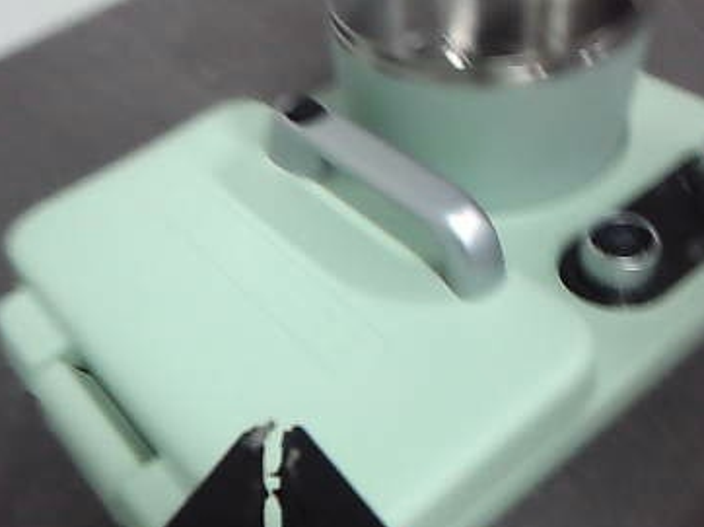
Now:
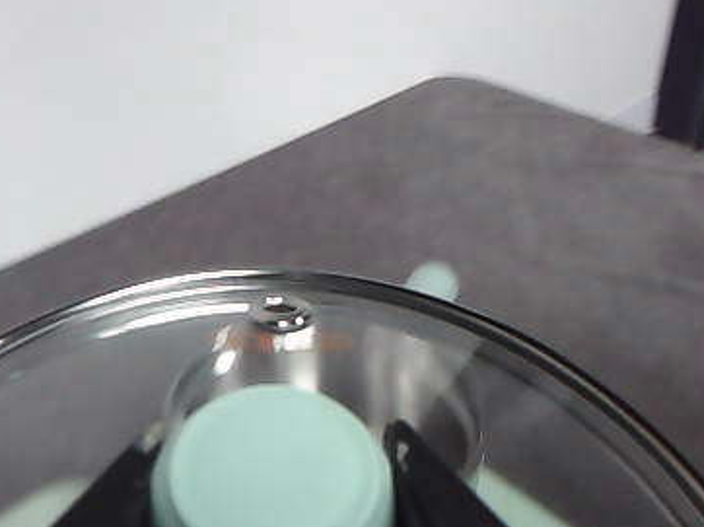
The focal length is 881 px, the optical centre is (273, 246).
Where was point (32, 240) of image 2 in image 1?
out of view
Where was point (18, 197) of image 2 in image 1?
out of view
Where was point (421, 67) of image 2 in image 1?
out of view
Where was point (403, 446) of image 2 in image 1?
on the gripper
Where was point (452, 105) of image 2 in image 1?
out of view
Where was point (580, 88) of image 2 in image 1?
out of view
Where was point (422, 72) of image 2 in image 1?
out of view
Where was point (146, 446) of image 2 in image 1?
on the gripper
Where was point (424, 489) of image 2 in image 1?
on the gripper
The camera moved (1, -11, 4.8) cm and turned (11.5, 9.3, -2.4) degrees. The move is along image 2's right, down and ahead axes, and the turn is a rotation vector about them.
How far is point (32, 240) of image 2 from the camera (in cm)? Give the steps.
Match in image 1: out of view, so can't triangulate
Depth: about 79.0 cm
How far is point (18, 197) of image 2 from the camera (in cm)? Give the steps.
Match in image 1: out of view, so can't triangulate
Depth: about 76.1 cm
